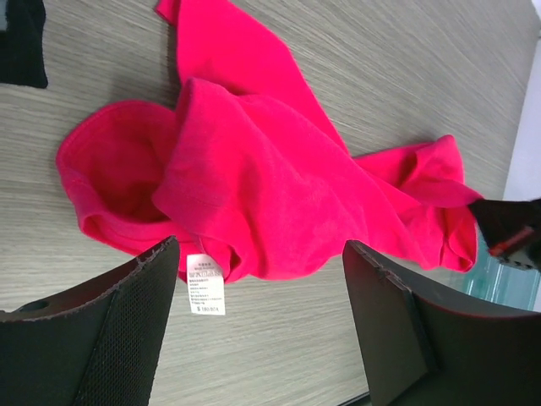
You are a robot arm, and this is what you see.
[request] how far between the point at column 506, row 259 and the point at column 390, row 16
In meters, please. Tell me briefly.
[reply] Looks like 0.293 m.
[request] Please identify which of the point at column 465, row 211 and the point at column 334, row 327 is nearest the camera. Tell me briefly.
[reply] It's the point at column 334, row 327.
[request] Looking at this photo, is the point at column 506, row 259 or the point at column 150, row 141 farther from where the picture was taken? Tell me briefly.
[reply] The farther one is the point at column 506, row 259.
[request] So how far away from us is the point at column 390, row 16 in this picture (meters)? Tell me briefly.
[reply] 0.361 m or so.
